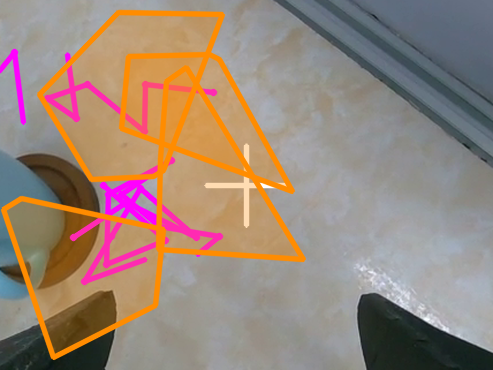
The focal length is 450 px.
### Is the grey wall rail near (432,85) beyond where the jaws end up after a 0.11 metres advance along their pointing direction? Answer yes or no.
Yes

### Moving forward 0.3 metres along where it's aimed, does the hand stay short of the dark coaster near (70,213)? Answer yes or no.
No

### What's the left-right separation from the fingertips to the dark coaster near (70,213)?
Left: 0.133 metres

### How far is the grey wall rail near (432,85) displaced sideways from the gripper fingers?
Right: 0.142 metres

